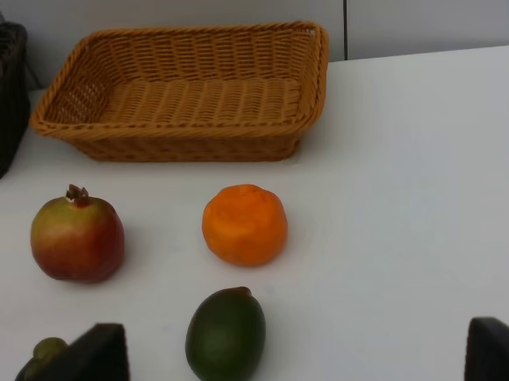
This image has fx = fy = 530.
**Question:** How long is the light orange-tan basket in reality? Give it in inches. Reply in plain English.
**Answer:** 11.9 inches or so.

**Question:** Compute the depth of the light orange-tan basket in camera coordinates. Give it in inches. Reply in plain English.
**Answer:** Around 20.9 inches.

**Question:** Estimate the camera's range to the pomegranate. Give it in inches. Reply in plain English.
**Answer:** I'd estimate 16.7 inches.

